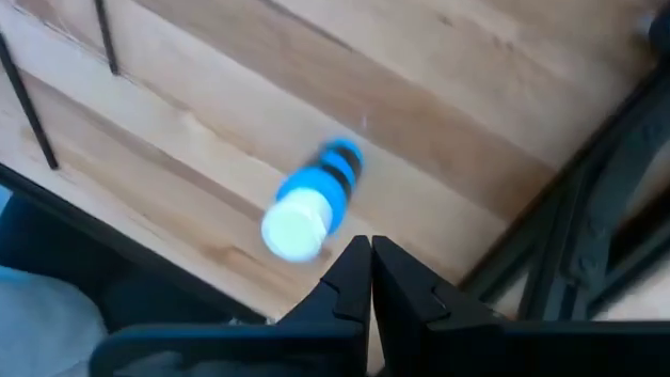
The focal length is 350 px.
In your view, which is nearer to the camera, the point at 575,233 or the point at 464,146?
the point at 575,233

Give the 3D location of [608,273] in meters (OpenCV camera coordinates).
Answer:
(0.139, 0.043, 0.172)

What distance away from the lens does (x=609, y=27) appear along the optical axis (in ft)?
0.562

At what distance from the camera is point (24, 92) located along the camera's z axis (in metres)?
0.266

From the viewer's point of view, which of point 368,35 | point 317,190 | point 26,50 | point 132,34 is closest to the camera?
point 317,190

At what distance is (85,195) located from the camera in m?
0.295

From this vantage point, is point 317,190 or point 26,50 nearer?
point 317,190

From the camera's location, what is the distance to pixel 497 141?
0.204m

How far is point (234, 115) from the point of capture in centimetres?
23.7

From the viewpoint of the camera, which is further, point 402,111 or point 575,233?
point 402,111

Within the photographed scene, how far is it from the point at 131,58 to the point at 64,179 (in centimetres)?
13.3

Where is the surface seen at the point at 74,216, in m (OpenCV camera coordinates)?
(-0.228, 0.024, 0.305)

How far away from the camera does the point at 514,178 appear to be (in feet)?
0.690

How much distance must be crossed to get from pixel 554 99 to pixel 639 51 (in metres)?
0.043

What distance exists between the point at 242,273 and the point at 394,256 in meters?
0.229

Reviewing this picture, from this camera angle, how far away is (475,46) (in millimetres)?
188

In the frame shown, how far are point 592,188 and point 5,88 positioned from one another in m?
0.406

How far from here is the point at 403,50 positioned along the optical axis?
19.7cm

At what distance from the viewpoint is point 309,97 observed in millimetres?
220

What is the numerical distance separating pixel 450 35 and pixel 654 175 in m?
0.138

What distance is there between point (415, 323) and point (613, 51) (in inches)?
7.77

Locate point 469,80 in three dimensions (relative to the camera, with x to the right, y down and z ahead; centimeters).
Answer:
(7.7, -6.2, 19.5)

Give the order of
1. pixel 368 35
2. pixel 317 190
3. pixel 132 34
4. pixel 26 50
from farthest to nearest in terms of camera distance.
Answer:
pixel 26 50 → pixel 132 34 → pixel 368 35 → pixel 317 190
